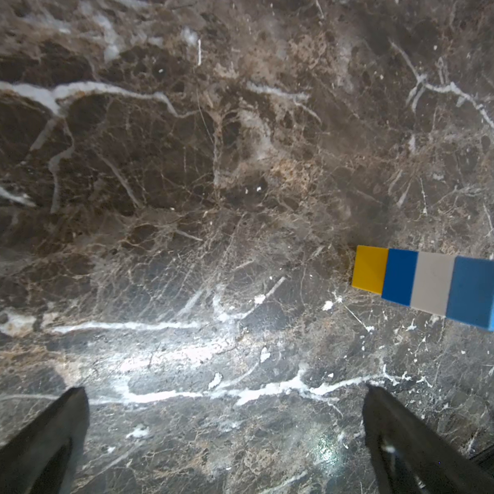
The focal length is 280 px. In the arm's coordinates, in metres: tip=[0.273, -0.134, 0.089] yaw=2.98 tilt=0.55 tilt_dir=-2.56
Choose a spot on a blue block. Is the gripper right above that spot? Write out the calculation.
Blue block: pixel (402, 259)
Where the gripper would land: (171, 323)
Gap right in the image ≈ 0.136 m
Gap up in the image ≈ 0.034 m
Image right, in the arm's axes = (cos(yaw), sin(yaw)) = (cos(2.98), sin(2.98)) = (-0.987, 0.161)
Image up, in the arm's axes = (-sin(yaw), cos(yaw)) = (-0.161, -0.987)
Move = gap right × image right + gap up × image up = 0.136 × (-0.987, 0.161) + 0.034 × (-0.161, -0.987) = (-0.140, -0.012) m
Target = tip + move = (0.273, -0.134) + (-0.140, -0.012) = (0.133, -0.146) m
Length of the move = √((-0.140)² + (-0.012)²) = 0.141 m
Lined up (within 0.02 m)? 0.141 ≥ 0.02, so no
